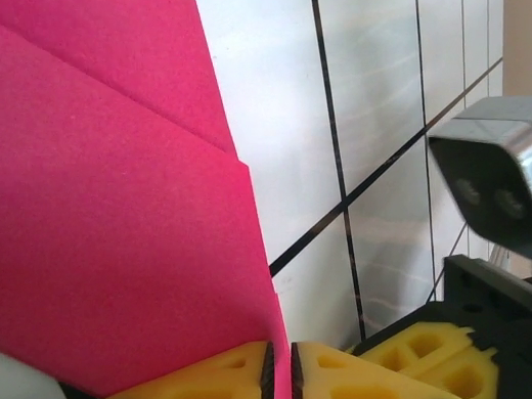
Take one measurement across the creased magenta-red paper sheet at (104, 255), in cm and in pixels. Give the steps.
Actual size ≈ 4.6 cm
Edges: (49, 372), (168, 121)
Size in the image = √((168 - 49)² + (372 - 121)²) = 278 px
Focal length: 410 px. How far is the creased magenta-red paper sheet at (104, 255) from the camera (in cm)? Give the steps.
Distance from the camera = focal length × actual size / size in the image = 410 × 4.6 / 278 = 6.8 cm
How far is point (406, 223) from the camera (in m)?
0.20
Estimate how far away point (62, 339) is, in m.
0.06
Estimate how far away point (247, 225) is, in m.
0.09
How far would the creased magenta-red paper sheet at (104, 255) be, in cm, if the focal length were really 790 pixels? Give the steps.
Distance from the camera = focal length × actual size / size in the image = 790 × 4.6 / 278 = 13.1 cm
